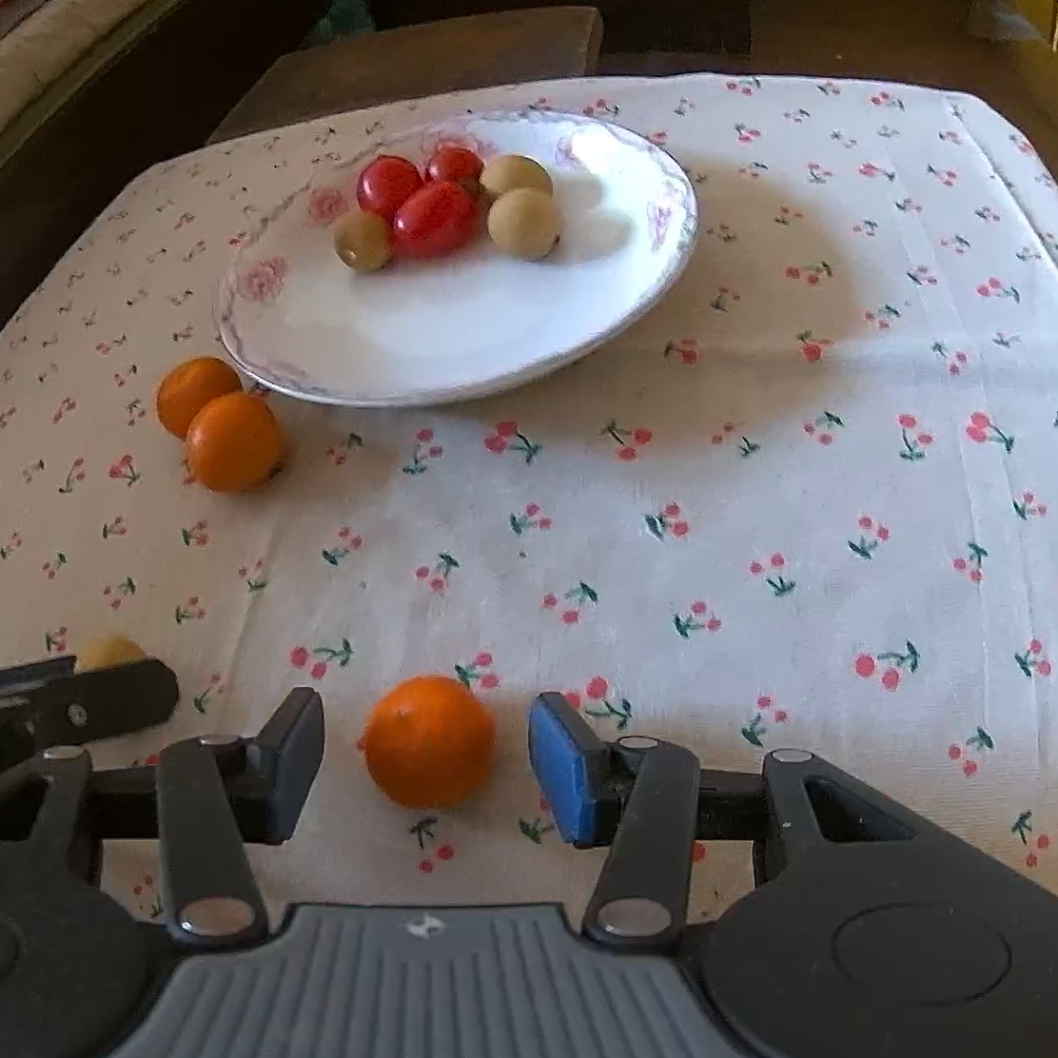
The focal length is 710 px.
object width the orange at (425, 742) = 27 mm
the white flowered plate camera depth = 247 mm
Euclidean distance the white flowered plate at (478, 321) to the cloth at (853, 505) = 143 mm
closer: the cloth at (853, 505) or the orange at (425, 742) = the orange
